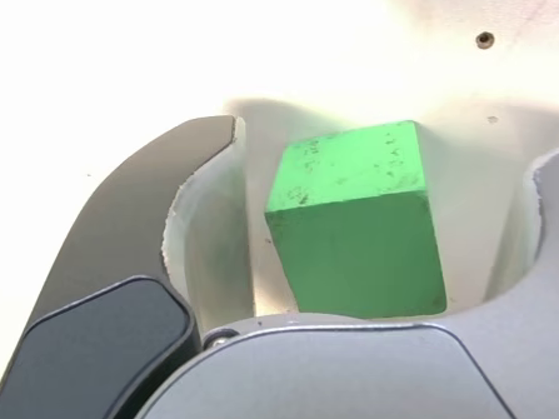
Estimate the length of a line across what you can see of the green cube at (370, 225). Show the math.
True span ≈ 3.8 cm
Edge pixels: (274, 242), (430, 215)
Span in pixels = √((430 − 274)² + (242 − 215)²) = 158 px
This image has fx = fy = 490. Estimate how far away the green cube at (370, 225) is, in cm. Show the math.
Distance from the camera = focal length × true span / span in pixels = 490 × 3.8 / 158 = 11.8 cm
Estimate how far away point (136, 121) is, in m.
0.169
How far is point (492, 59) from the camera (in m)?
0.131
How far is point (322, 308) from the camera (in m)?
0.131
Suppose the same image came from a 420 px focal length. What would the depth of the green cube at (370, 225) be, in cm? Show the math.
Distance from the camera = focal length × true span / span in pixels = 420 × 3.8 / 158 = 10.1 cm
